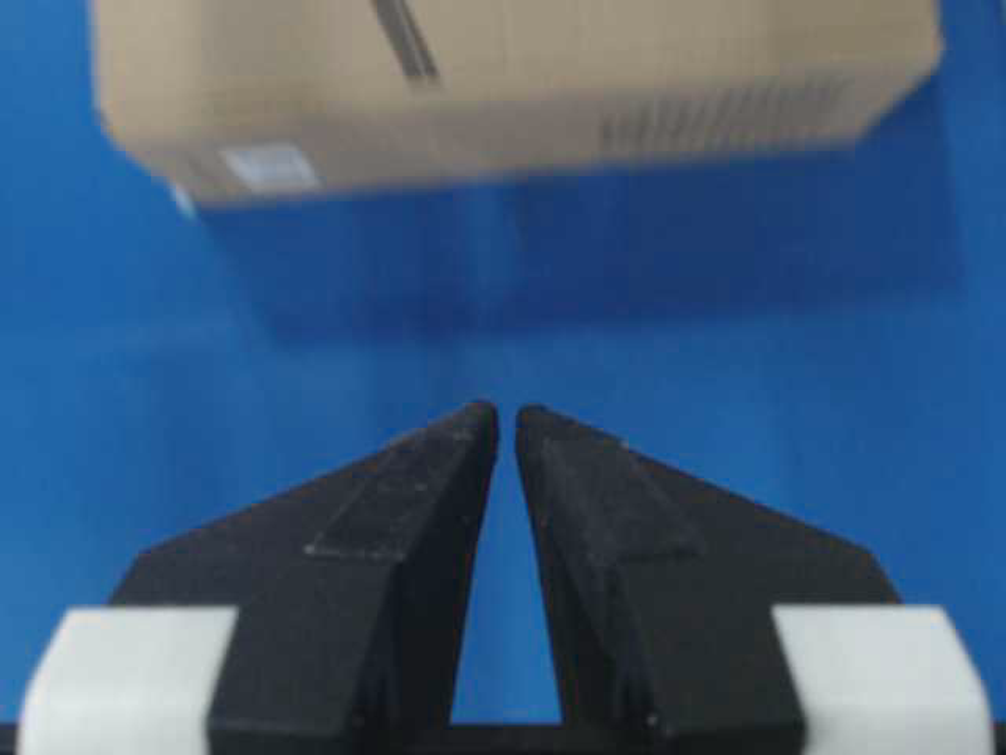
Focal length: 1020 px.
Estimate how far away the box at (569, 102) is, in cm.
26.4
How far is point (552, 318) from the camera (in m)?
0.308
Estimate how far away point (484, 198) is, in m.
0.311
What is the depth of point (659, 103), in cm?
26.2
